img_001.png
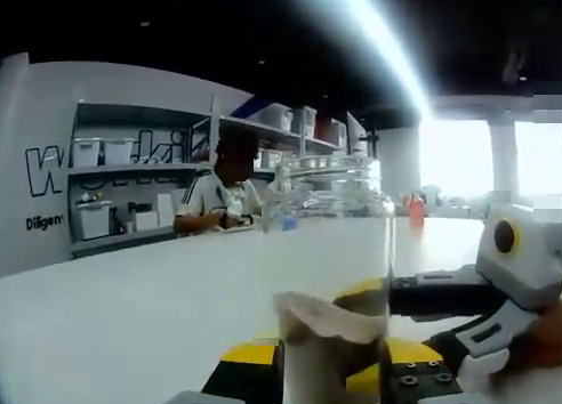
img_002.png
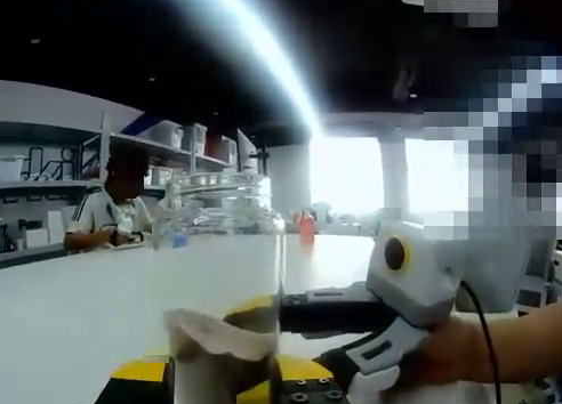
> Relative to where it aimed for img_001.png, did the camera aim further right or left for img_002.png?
right
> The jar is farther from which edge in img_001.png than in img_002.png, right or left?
left
